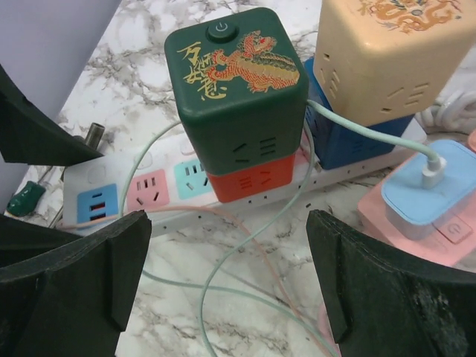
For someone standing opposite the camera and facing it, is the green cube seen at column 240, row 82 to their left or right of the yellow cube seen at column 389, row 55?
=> right
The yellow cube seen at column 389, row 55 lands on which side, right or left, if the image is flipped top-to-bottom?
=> right
